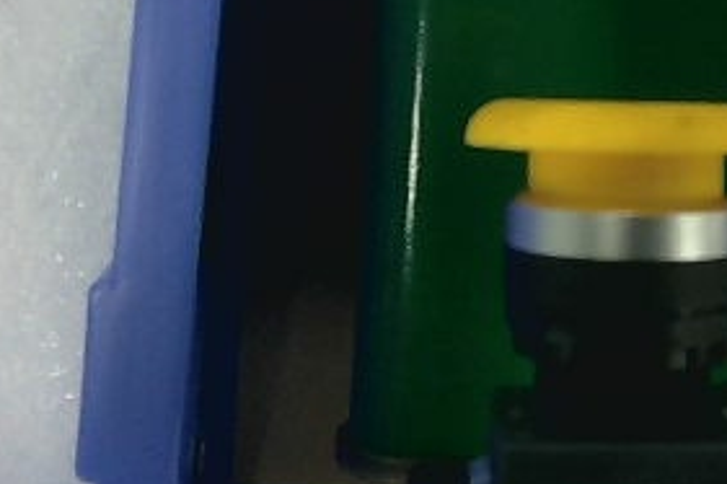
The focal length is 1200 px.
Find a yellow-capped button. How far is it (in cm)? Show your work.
Position in the image: (598, 154)
Edge pixels: (627, 210), (629, 102)
Size in the image = √((629 - 627)² + (210 - 102)²) = 108 px
Real size ≈ 1.3 cm
Depth = focal length × real size / size in the image = 1200 × 1.3 / 108 = 14.4 cm
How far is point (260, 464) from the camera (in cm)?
31.9
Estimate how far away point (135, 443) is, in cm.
17.5
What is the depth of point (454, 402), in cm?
24.9
